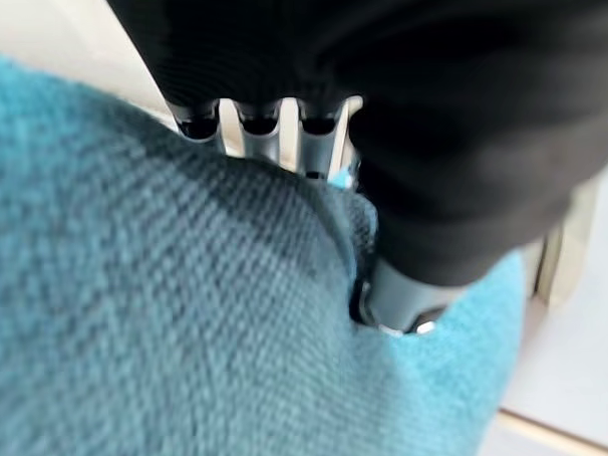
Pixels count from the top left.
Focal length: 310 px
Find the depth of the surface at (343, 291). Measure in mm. around 95 millimeters
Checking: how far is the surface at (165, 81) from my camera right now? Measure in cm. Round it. around 8 centimeters
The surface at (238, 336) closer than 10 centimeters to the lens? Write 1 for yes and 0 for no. 1
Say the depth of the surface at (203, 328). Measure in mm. around 65 millimeters
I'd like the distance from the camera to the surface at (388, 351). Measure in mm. around 104 millimeters
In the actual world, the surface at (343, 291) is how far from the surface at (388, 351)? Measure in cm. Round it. around 3 centimeters
